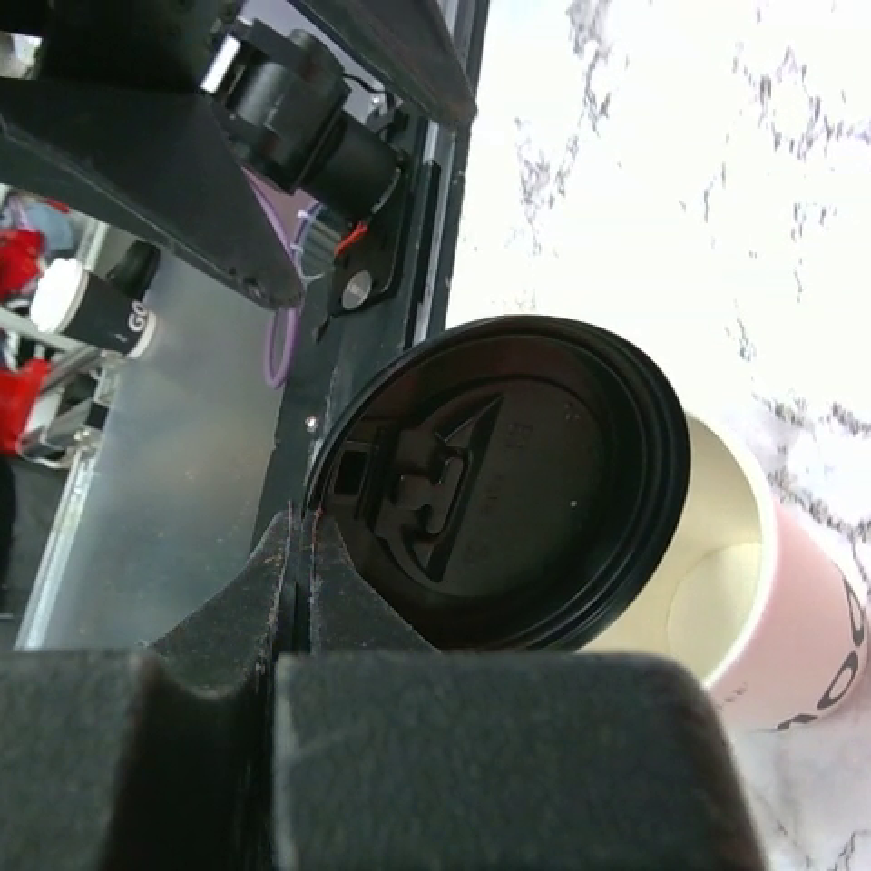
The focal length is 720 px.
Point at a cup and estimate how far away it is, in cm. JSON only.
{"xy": [78, 307], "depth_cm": 77.7}
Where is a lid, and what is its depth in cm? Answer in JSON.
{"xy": [501, 479], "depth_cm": 16.4}
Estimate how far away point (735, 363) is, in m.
0.286
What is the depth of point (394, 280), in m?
0.482
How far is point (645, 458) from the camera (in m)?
0.163
